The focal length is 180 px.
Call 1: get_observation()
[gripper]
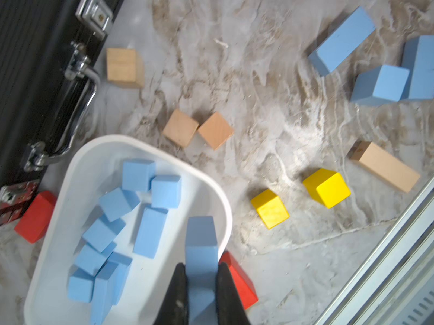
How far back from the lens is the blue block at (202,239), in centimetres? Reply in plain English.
I'd estimate 8.1 cm.
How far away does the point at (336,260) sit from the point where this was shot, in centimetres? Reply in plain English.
Roughly 26.1 cm from the viewpoint.
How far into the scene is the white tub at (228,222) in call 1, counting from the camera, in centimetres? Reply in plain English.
Maybe 17.4 cm.
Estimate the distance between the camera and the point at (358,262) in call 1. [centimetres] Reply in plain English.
Maybe 26.4 cm.
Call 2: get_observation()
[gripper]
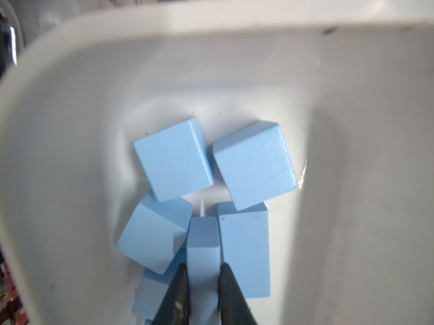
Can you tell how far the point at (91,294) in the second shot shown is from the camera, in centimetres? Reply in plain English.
8.2 cm from the camera.
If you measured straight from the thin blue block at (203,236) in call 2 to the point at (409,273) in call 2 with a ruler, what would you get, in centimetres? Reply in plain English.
Roughly 9.6 cm in a straight line.
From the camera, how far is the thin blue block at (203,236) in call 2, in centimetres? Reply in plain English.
The camera is 8.4 cm from the thin blue block at (203,236) in call 2.
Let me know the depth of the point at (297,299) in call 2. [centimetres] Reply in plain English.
Maybe 14.0 cm.
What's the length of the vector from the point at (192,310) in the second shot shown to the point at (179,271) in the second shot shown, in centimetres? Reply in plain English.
My estimate is 1.6 cm.
